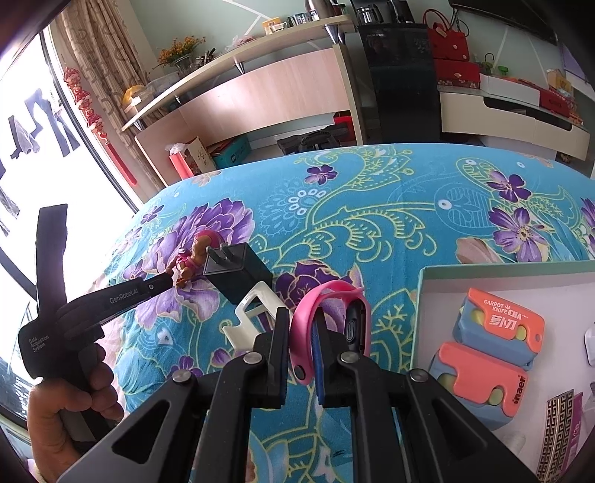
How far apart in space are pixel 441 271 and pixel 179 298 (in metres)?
0.251

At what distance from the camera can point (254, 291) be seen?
169mm

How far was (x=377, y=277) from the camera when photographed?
0.175 m

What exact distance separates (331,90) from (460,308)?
1320 millimetres

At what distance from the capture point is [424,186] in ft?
0.703

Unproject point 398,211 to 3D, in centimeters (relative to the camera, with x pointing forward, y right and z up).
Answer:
(20.6, 10.1, 4.3)

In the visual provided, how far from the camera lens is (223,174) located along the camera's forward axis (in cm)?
40.4

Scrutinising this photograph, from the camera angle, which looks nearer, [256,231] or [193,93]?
[256,231]

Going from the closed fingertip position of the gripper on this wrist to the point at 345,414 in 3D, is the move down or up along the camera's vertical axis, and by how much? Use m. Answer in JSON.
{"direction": "down", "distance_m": 0.065}

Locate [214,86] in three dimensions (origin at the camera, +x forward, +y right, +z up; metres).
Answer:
(1.262, -0.602, 1.247)

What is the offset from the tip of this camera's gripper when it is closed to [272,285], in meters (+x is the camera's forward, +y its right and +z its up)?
(0.074, -0.023, 0.010)

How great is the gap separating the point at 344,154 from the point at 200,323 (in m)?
0.278

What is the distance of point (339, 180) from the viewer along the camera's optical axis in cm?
26.2

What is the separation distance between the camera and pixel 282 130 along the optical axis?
4.792 ft

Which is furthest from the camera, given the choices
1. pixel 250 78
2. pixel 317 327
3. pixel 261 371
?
pixel 250 78

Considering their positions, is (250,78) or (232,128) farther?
(232,128)

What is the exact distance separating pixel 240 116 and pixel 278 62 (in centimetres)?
46.1

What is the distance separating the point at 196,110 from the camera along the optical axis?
1.259 m

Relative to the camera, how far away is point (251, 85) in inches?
42.45

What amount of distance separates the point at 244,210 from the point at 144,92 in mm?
1360

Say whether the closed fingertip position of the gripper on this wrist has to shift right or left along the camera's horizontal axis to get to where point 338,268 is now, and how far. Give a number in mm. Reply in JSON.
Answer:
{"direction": "right", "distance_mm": 35}

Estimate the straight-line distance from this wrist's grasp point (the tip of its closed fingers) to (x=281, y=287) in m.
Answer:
0.072

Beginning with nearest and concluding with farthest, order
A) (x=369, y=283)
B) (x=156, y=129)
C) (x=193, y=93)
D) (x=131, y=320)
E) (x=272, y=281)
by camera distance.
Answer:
1. (x=369, y=283)
2. (x=272, y=281)
3. (x=131, y=320)
4. (x=156, y=129)
5. (x=193, y=93)

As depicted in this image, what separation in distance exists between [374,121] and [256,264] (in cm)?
119.9

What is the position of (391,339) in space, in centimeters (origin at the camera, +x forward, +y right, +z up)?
(14.0, 6.6, -5.8)

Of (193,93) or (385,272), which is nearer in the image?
(385,272)

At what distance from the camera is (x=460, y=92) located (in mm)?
682
